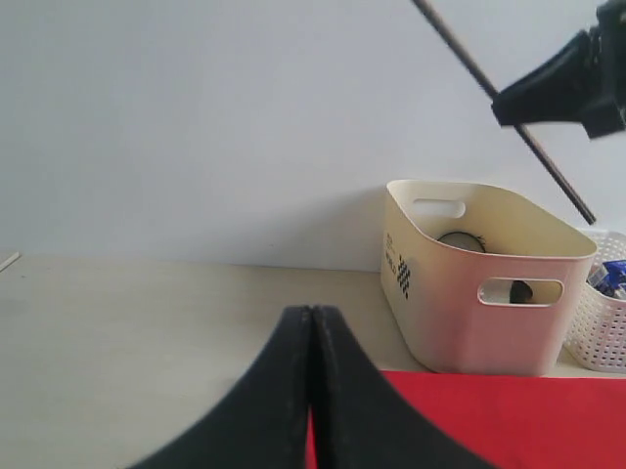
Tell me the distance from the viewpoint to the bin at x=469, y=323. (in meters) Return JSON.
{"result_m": 0.455}
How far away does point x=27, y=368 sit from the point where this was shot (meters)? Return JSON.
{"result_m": 0.460}
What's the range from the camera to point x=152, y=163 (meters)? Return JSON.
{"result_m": 0.631}
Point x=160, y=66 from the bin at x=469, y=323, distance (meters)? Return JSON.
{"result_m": 0.451}
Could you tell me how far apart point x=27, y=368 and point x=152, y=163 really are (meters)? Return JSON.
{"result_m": 0.279}
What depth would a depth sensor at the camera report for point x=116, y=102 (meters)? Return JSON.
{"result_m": 0.598}
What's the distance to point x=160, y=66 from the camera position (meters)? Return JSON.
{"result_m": 0.582}
